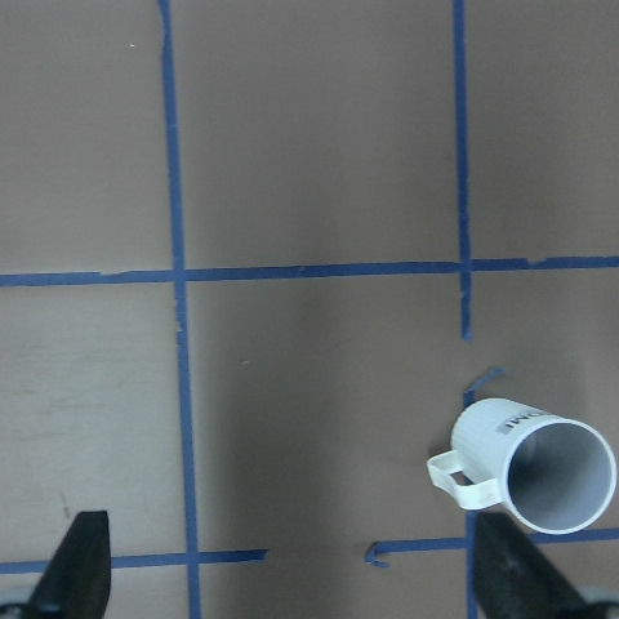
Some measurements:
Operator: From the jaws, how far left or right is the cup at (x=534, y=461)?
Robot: Right by 238 mm.
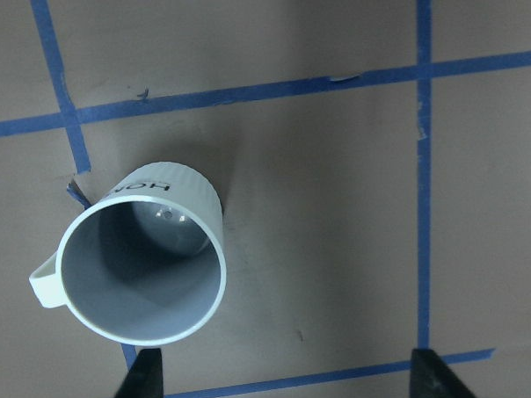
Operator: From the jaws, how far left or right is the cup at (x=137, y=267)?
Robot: Left by 93 mm.
